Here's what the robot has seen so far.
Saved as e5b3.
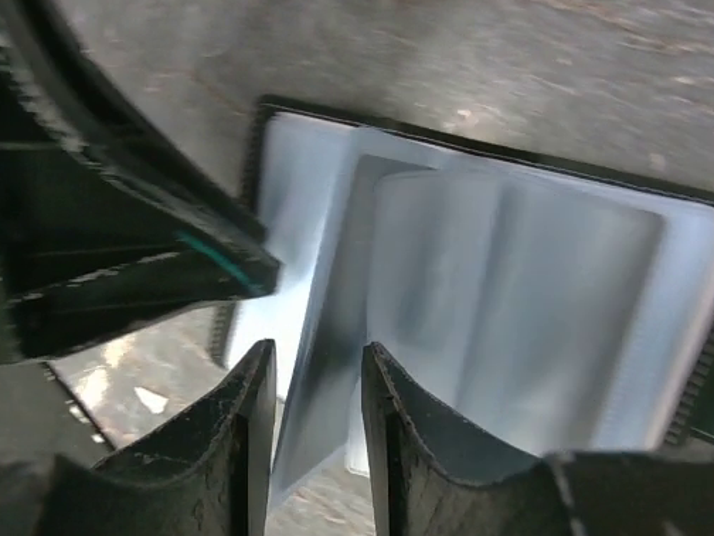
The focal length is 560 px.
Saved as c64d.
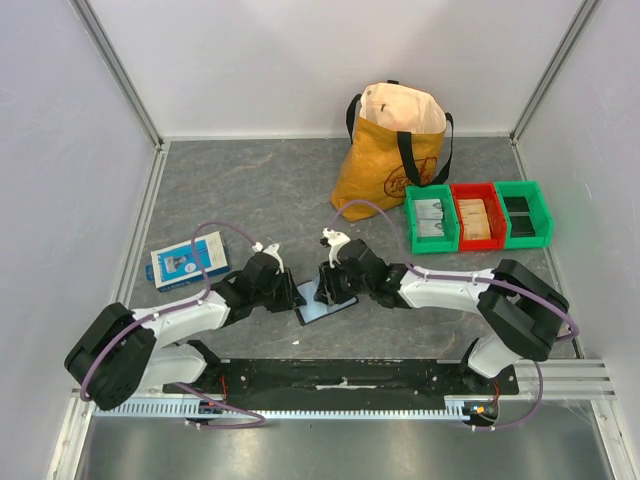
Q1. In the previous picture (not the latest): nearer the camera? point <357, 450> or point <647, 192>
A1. point <647, 192>

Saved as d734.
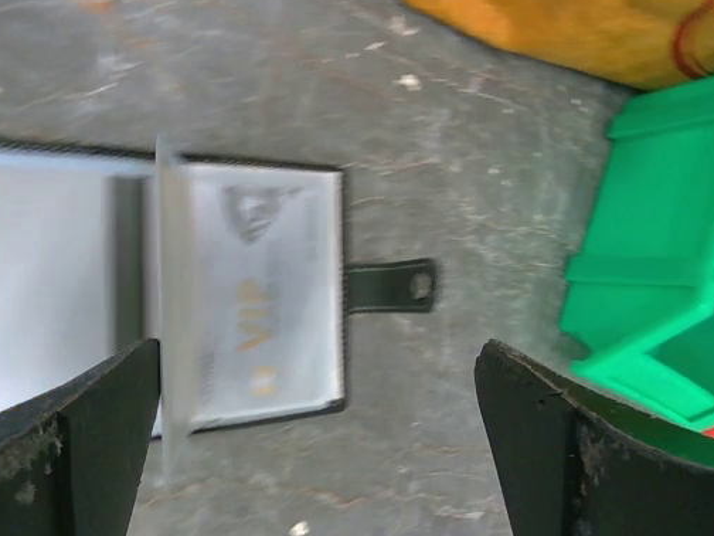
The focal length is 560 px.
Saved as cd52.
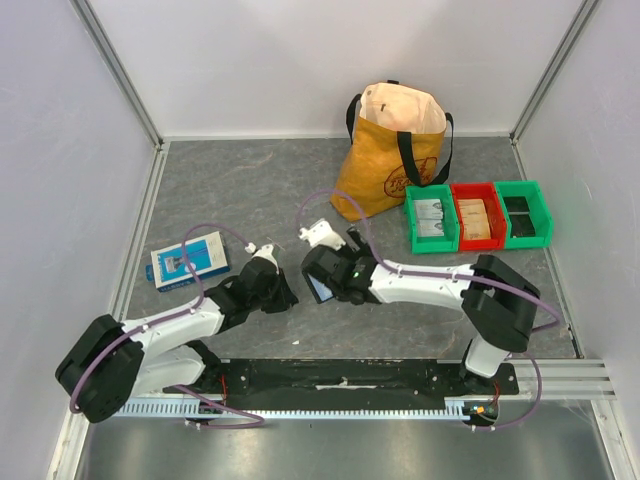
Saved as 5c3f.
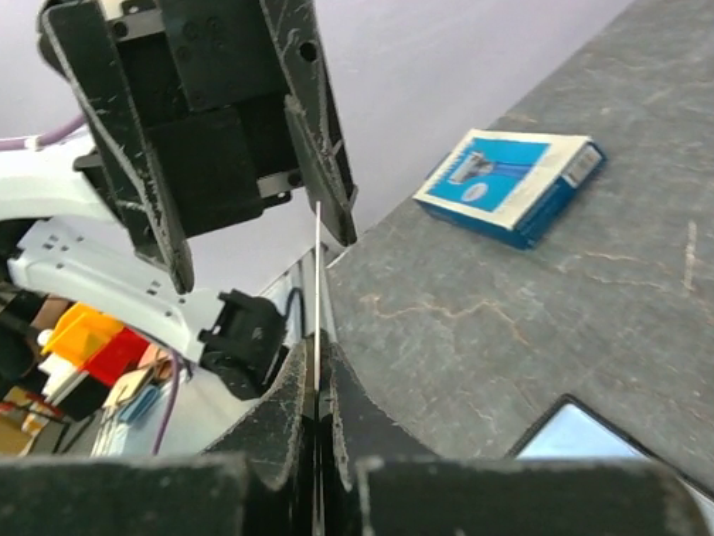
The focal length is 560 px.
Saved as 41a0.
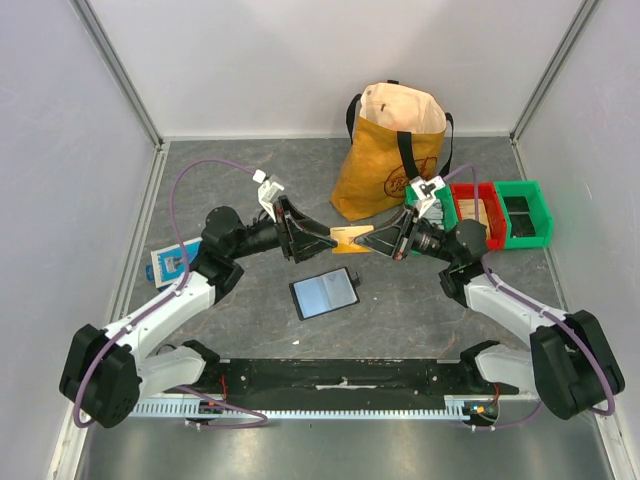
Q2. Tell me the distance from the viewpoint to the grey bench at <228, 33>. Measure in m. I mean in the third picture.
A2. ~0.211 metres

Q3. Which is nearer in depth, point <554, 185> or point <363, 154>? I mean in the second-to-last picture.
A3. point <554, 185>

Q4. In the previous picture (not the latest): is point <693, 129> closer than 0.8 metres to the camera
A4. yes

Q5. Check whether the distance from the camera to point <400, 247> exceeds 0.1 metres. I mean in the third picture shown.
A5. yes

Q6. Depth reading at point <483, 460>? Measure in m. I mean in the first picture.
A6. ~0.073 metres

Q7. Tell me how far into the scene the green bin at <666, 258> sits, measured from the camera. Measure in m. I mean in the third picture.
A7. ~0.272 metres

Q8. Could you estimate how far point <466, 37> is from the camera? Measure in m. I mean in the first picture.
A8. ~0.169 metres

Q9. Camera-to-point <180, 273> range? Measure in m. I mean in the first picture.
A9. ~0.160 metres

